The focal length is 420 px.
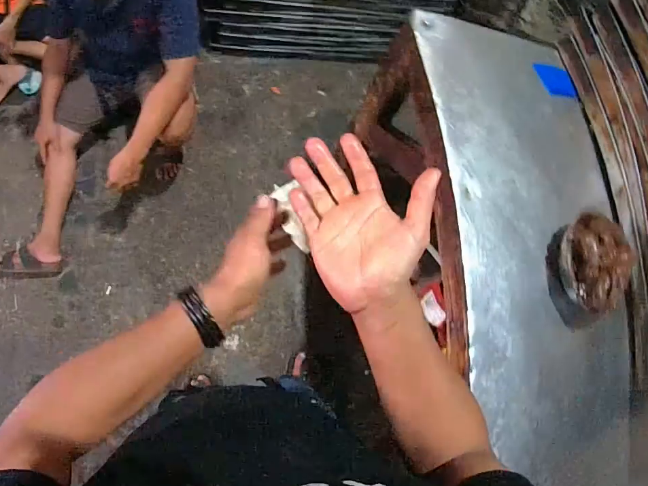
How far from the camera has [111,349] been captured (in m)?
0.301

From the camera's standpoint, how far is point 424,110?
729 millimetres

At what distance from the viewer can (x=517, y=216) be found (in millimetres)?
673

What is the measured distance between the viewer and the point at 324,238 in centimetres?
37.8

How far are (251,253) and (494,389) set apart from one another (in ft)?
1.461

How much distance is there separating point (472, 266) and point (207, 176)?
3.509 ft

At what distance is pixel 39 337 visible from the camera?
42.95 inches

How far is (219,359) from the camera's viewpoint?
48.08 inches

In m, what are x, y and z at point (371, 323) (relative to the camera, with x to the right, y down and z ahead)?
(0.042, 0.068, 0.350)

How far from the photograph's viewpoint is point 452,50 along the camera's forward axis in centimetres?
75.0

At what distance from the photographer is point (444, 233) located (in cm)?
67.5

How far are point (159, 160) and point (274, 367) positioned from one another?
786 millimetres

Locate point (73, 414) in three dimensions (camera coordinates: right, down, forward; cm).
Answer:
(-18.6, 14.1, 26.6)

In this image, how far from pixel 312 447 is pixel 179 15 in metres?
0.991

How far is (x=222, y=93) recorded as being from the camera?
1489 mm

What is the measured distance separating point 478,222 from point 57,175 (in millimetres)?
1161

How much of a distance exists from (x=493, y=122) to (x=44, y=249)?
1.324 metres

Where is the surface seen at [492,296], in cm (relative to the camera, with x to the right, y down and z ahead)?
(27.2, 8.6, 62.3)
